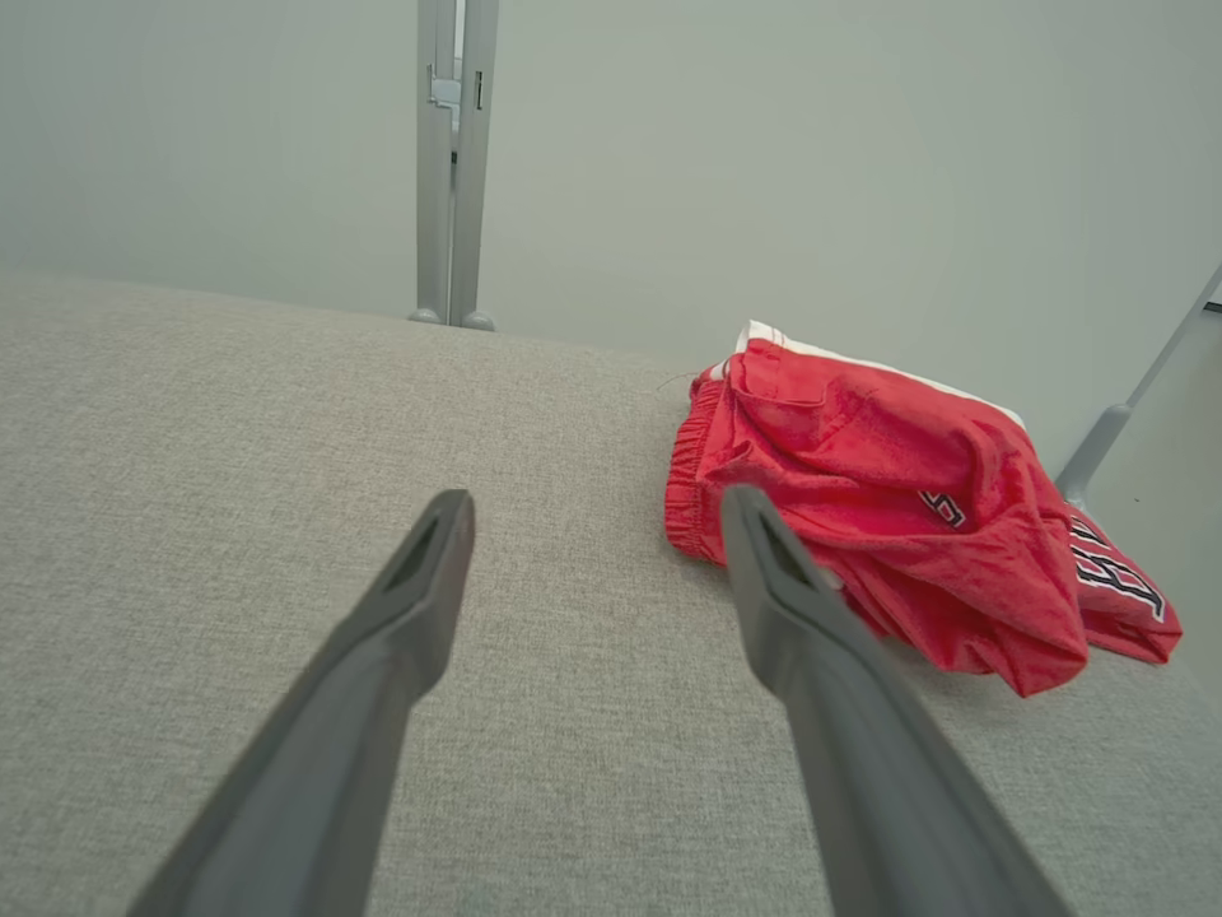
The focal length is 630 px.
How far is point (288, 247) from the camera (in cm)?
70.3
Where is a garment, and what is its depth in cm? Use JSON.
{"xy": [891, 510], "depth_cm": 22.9}
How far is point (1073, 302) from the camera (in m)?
0.797
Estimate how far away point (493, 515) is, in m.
0.267
